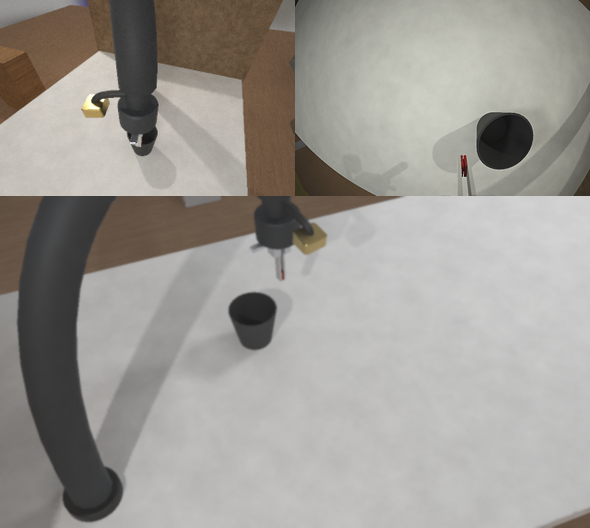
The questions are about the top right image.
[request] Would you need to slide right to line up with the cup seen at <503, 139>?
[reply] Yes.
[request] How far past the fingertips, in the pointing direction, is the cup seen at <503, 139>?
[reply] 4.2 inches.
